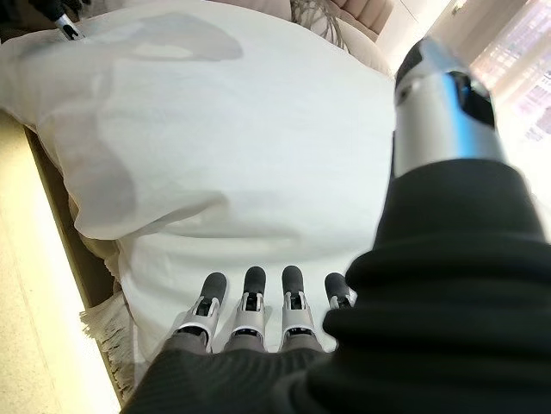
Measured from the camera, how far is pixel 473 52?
2.01 meters

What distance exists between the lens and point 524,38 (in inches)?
71.07

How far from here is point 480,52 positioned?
199.6 cm

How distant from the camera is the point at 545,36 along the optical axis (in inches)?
68.29

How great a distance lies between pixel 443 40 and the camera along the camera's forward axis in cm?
201.9

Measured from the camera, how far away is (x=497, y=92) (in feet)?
6.70

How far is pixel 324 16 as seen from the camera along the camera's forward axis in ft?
3.47

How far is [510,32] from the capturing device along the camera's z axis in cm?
183.8
